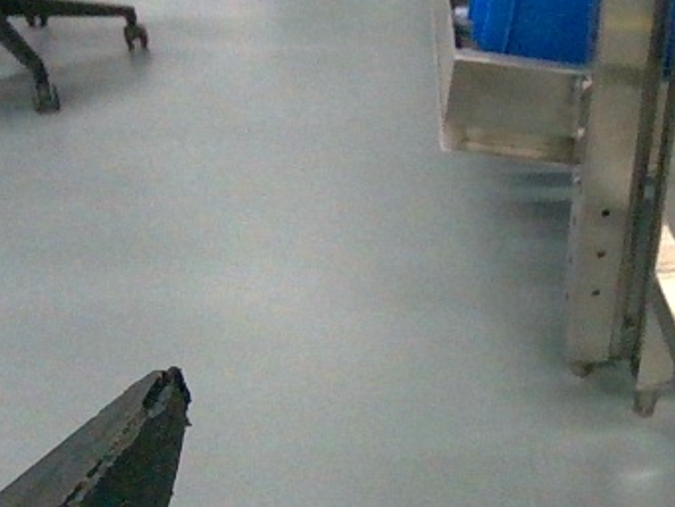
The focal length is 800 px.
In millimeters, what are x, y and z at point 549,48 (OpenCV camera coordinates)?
(217, -211, 785)

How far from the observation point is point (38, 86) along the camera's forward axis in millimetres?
1636

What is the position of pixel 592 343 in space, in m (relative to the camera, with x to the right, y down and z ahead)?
(0.289, 0.102, 0.875)

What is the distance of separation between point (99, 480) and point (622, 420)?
851mm

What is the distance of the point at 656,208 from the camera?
0.72 m

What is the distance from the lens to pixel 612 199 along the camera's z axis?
758 millimetres

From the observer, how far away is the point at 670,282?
0.71 metres

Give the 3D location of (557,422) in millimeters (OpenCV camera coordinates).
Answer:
(241, 186, 857)

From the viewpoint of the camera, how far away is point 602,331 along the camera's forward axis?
0.86 m

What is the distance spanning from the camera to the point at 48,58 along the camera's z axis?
1925 mm

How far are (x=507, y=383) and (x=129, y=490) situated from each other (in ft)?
2.82

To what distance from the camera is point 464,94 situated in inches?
30.47

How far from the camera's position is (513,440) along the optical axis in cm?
84.4

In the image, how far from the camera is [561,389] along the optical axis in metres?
0.90
